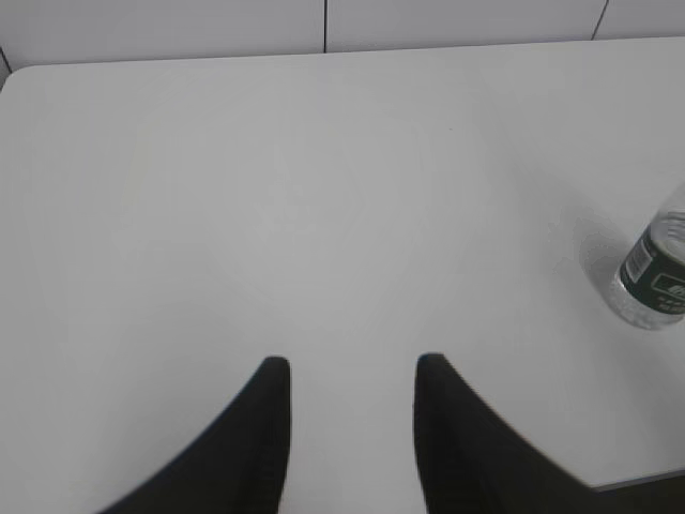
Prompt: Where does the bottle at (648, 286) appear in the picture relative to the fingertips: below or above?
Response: above

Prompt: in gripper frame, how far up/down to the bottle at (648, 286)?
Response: down by 4.1 inches

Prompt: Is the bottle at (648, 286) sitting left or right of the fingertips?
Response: right

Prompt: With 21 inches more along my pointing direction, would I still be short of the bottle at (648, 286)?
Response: no

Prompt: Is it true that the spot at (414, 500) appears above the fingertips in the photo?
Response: no

